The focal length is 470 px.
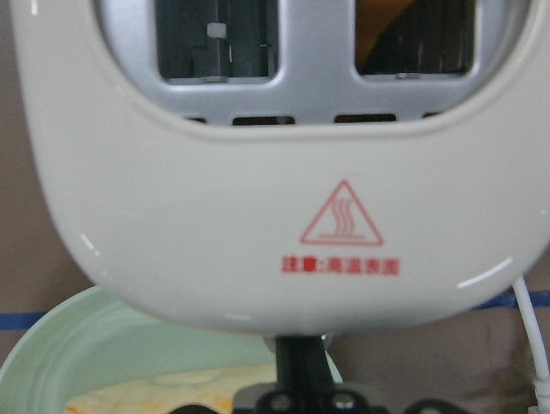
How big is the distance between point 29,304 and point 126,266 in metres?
0.20

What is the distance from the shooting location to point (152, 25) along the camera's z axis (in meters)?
0.10

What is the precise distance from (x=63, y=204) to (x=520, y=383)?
28.8 cm

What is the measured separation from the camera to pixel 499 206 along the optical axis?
10.3 cm

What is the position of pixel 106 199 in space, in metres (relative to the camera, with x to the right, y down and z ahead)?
(-0.035, -0.002, 0.098)

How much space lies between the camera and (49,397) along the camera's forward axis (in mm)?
263

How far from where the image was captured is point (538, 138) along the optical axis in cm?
10.1

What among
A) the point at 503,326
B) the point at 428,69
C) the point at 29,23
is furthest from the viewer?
the point at 503,326

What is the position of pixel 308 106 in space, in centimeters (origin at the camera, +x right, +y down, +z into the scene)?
(0.7, -2.1, 10.0)

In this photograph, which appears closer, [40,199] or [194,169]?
[194,169]

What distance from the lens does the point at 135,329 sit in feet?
0.85

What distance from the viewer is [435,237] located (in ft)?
0.34

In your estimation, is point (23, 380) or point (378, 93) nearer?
point (378, 93)

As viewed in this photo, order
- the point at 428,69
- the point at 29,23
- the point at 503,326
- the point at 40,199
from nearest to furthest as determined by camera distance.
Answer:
the point at 29,23
the point at 428,69
the point at 40,199
the point at 503,326

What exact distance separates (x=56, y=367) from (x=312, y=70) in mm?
238

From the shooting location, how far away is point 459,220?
0.336ft

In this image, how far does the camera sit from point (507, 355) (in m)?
0.28

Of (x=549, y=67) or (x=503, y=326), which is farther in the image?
(x=503, y=326)

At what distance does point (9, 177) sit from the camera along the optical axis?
249 millimetres

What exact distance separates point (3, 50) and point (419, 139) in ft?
0.76

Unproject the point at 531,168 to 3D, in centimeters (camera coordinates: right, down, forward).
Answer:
(5.5, -0.8, 10.2)

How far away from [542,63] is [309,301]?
0.07 m

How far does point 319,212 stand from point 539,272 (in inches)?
9.05
